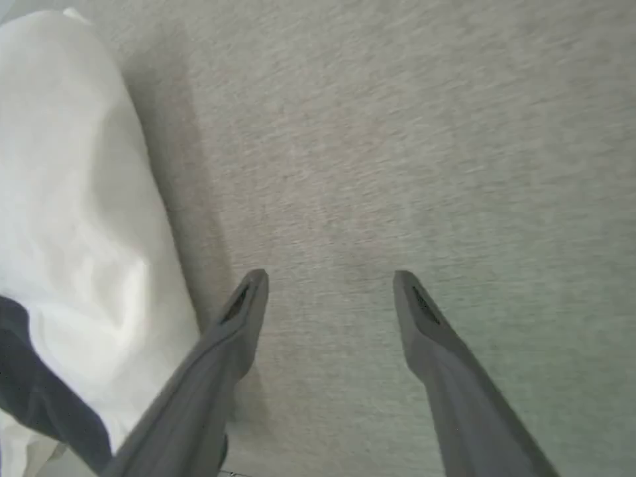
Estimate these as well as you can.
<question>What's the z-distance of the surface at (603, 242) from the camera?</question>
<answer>9.3 cm</answer>
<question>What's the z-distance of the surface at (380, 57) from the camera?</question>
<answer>12.3 cm</answer>
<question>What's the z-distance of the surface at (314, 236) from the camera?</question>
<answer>14.6 cm</answer>
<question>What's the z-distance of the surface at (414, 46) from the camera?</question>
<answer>11.7 cm</answer>
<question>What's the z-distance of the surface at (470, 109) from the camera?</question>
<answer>10.8 cm</answer>
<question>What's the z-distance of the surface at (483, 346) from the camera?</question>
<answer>11.1 cm</answer>
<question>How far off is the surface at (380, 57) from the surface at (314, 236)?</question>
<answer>7.6 cm</answer>
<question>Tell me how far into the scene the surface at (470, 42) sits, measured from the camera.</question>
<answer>10.7 cm</answer>
